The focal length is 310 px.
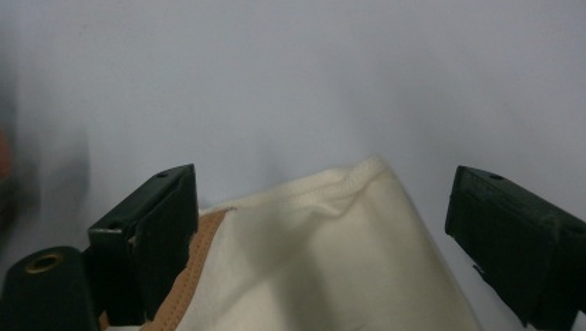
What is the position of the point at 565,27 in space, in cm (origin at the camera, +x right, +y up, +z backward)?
(13.9, 7.0, -15.6)

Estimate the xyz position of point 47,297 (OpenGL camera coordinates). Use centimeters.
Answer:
(-4.2, -2.3, -5.2)

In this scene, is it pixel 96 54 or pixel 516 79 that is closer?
pixel 516 79

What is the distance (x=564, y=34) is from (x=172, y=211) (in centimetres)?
20.0

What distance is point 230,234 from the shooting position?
0.14 metres

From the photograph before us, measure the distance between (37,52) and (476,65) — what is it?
26.6cm

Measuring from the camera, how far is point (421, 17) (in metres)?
0.17

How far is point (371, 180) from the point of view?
0.455 feet

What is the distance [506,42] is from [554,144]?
2.32 inches

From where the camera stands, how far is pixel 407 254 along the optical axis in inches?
4.93

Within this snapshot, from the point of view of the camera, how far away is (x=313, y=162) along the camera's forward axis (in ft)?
0.48

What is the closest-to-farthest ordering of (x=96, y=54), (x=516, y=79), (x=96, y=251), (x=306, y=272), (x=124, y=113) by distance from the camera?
(x=96, y=251), (x=306, y=272), (x=516, y=79), (x=124, y=113), (x=96, y=54)

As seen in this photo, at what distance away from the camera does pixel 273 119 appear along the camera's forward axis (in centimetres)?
15.8

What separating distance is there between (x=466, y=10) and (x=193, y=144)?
165mm

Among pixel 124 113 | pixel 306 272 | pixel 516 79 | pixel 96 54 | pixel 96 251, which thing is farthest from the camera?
pixel 96 54

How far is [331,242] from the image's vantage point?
0.429 feet

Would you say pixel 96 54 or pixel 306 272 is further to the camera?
pixel 96 54

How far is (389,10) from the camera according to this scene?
0.573 feet

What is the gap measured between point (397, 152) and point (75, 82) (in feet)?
0.63

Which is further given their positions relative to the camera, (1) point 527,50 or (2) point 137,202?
(1) point 527,50

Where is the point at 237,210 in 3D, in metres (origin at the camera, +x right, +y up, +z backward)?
(-0.026, -0.021, -0.141)

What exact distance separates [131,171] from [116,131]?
0.092 feet

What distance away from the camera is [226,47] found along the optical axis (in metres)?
0.18
